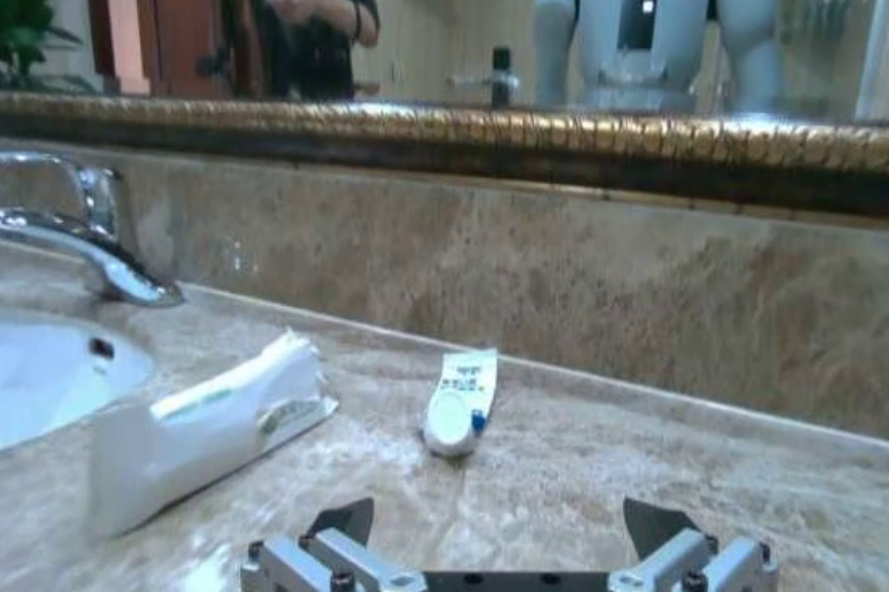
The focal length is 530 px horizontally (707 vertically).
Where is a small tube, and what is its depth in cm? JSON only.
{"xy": [459, 402], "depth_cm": 35.0}
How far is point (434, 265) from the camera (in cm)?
53.9
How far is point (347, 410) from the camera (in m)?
0.41
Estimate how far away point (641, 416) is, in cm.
42.6
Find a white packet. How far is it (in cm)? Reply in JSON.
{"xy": [194, 425], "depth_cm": 29.7}
